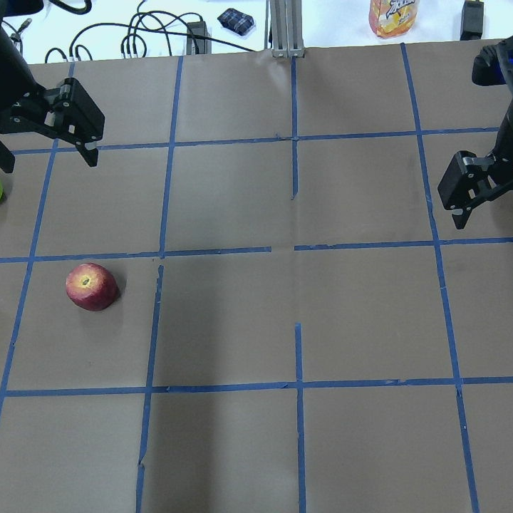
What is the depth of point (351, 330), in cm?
82.0
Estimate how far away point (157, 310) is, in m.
0.853
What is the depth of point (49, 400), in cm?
79.7
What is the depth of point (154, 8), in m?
1.269
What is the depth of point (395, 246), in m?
0.873
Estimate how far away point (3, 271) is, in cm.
90.0
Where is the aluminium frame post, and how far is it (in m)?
(285, 16), 0.975 m
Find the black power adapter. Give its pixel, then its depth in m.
(471, 17), 1.158 m
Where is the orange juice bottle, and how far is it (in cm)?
(386, 17), 114.1 cm
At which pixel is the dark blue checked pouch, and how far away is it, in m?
(239, 22), 1.208 m
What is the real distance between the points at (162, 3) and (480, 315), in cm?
109.2
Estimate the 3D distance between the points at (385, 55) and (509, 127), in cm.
70.3
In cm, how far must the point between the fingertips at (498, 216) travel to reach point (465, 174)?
11.8
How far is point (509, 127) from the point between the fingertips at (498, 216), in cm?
14.7
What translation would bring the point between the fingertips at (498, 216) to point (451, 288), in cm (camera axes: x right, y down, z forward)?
4.3, 9.8, 28.7
